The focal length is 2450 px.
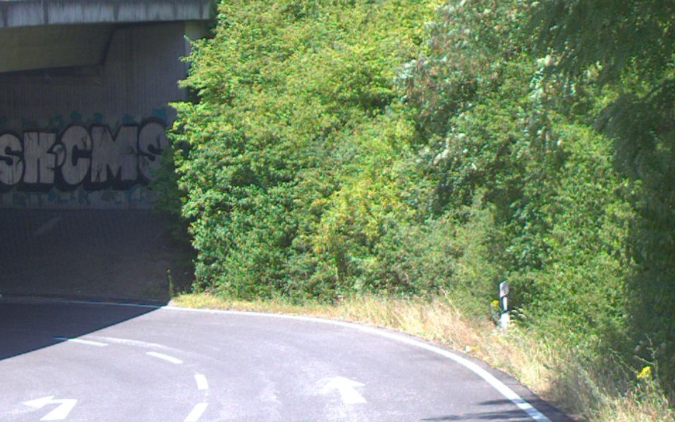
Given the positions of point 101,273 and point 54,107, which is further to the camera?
point 54,107

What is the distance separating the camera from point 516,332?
1322 inches

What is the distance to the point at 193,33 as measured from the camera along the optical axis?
58.9 metres

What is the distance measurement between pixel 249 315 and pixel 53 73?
1765 cm

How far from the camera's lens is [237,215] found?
51863mm

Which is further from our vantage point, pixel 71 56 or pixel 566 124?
pixel 71 56

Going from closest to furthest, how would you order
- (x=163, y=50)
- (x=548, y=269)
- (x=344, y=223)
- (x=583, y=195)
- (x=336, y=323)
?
(x=583, y=195) → (x=548, y=269) → (x=336, y=323) → (x=344, y=223) → (x=163, y=50)

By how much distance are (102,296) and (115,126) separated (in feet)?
27.7

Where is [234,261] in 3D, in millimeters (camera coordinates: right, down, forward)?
(-2171, 1066, 51511)

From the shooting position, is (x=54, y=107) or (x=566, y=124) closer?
(x=566, y=124)

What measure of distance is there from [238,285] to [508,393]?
1056 inches

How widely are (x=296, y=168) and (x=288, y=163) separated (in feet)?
1.93

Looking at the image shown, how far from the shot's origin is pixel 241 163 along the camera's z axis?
51679 mm

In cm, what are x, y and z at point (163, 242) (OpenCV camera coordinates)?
(-396, 70, 5583)

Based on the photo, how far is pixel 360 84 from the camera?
50.2 metres

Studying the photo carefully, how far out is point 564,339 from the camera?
31.9 meters

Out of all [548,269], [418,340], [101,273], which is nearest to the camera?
[548,269]

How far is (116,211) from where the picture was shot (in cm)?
5854

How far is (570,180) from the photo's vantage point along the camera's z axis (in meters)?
32.1

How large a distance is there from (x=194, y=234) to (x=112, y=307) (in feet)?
16.7

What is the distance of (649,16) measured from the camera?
21.0 m

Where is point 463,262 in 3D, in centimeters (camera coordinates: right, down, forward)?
(214, 87, 4187)

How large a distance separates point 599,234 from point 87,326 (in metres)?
19.6
